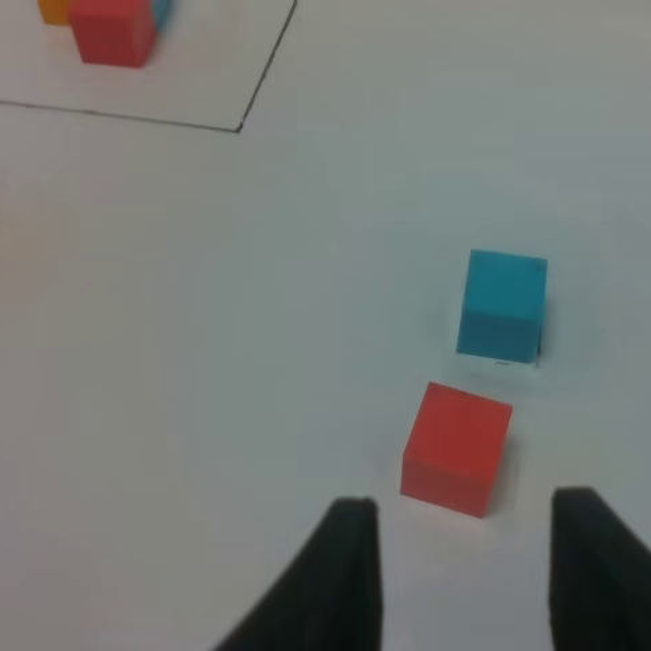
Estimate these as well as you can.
- Is the red cube near (452, 455) farther from the left or right edge of the photo?
= left
- In top-left-origin pixel coordinates, is the y of the red cube near (452, 455) minus the y of the plain cyan-blue cube near (503, 297) negative or positive?
= positive
